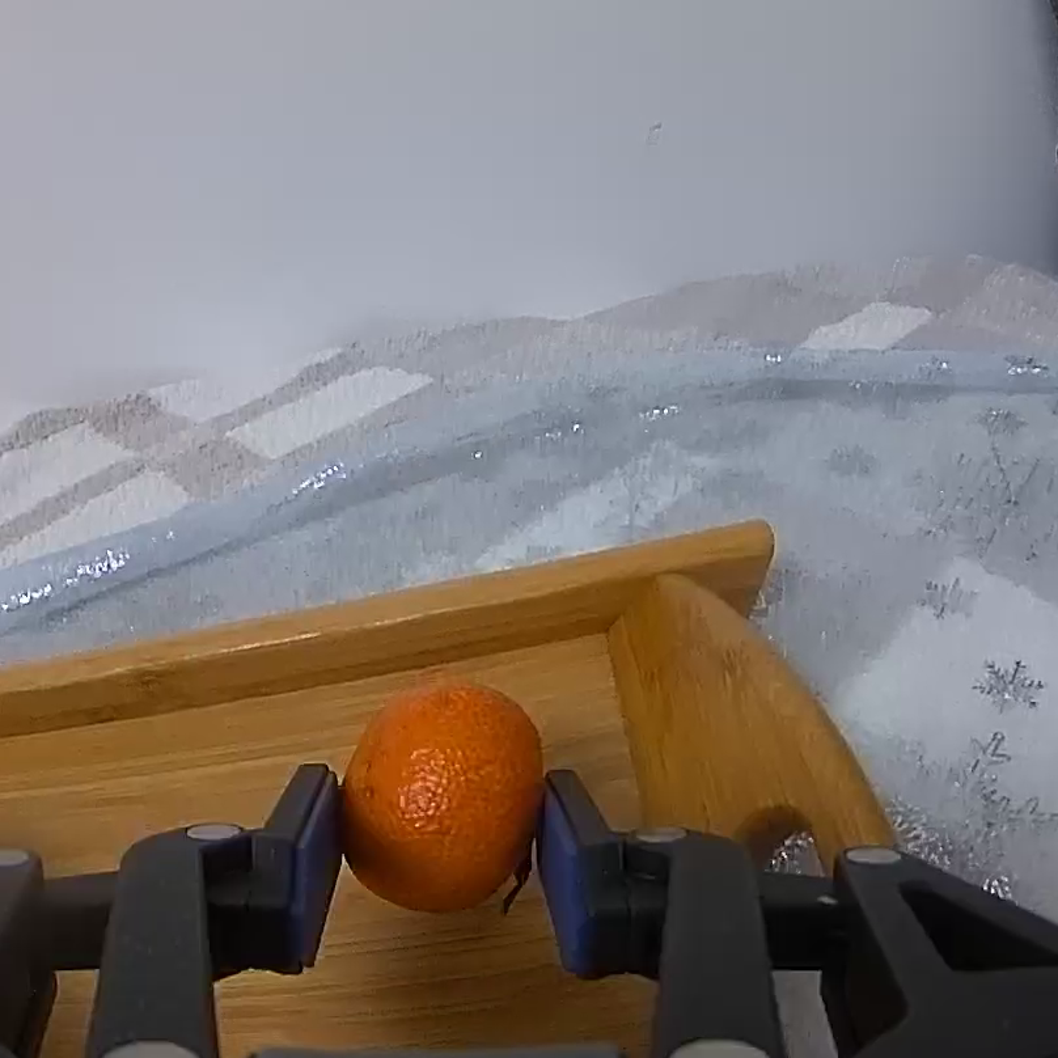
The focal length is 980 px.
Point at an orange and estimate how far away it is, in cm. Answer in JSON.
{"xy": [447, 771], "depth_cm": 12.9}
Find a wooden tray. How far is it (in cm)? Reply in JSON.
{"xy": [635, 659], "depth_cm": 21.7}
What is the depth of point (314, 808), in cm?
12.6
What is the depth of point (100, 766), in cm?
23.5
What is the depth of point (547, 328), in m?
0.471
